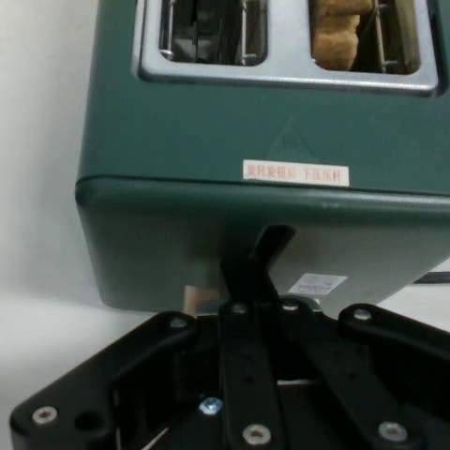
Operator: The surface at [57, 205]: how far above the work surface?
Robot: It's 0.0cm up.
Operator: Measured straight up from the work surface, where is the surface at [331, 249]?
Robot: Its height is 13.0cm.
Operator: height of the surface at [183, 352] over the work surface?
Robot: Its height is 16.7cm.
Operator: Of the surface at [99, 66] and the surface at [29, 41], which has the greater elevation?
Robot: It's the surface at [99, 66].
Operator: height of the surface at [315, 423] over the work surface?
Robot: Its height is 19.5cm.
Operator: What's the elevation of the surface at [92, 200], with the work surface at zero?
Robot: Its height is 15.4cm.
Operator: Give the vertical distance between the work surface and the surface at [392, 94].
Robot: Its height is 16.0cm.
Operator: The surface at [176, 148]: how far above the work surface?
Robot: It's 16.0cm up.
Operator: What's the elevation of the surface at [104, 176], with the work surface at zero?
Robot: Its height is 15.9cm.
